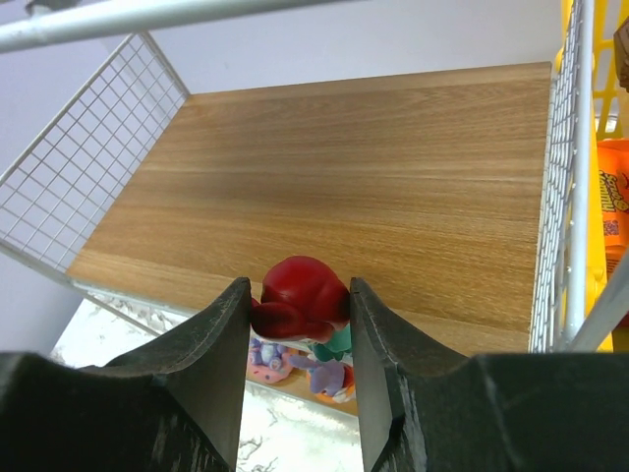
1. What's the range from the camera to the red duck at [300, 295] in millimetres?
About 135 mm
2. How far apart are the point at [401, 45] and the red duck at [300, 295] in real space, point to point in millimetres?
About 483 mm
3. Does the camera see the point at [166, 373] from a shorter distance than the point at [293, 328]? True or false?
True
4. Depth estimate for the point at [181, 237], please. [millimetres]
About 248 mm
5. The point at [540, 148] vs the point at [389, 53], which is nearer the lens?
The point at [540, 148]
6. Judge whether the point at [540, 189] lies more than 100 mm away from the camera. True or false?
True
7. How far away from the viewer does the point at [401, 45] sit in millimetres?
About 512 mm
